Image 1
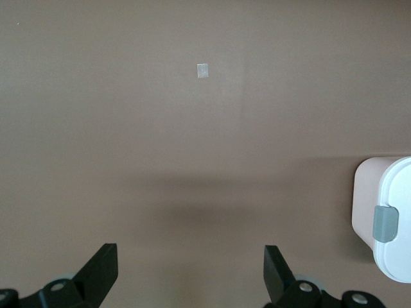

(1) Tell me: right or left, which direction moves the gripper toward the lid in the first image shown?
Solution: Right.
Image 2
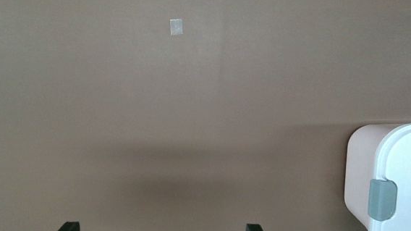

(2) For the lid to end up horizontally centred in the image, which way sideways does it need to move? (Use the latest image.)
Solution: Left.
